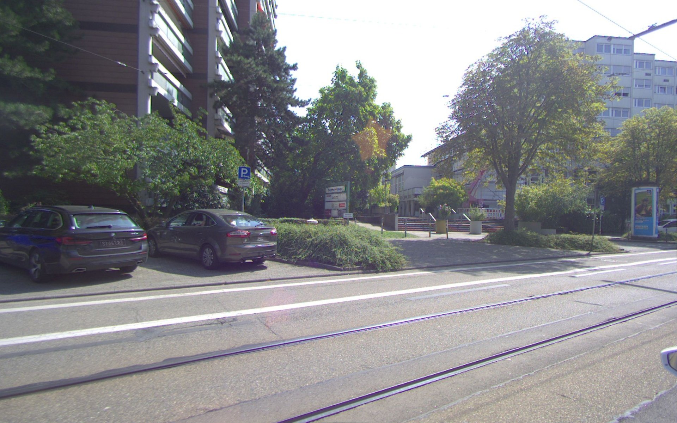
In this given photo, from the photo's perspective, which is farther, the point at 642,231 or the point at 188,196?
the point at 642,231

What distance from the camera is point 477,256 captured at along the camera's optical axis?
12374 millimetres

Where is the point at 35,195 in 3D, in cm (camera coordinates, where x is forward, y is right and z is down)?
(1606, -1415, -84)

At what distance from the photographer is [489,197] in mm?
40536

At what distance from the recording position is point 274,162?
20.8 meters

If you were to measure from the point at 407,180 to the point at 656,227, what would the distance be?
98.7ft

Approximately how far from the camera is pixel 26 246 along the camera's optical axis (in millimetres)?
7052

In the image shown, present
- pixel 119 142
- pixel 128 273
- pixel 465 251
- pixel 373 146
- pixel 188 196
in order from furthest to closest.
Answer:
1. pixel 373 146
2. pixel 188 196
3. pixel 465 251
4. pixel 119 142
5. pixel 128 273

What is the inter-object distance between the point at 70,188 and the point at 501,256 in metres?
19.1

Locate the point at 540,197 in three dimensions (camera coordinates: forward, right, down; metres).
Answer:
(28.40, 16.30, -1.33)

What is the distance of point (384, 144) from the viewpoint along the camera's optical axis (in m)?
27.5

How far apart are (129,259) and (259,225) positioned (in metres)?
2.97

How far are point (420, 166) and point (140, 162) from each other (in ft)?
147

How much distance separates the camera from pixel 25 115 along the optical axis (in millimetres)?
12756

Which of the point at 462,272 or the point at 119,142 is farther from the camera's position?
the point at 119,142

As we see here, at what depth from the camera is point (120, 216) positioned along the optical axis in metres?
7.55

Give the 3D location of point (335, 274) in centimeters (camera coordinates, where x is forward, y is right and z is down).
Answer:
(857, -15, 143)

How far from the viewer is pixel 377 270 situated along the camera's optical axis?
31.1 ft

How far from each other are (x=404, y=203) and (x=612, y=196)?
2522 cm

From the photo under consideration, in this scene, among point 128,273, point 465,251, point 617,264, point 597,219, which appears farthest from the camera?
point 597,219

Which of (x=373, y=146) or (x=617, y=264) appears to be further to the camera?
(x=373, y=146)

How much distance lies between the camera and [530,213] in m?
29.7

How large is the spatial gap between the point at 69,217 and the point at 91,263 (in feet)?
3.10
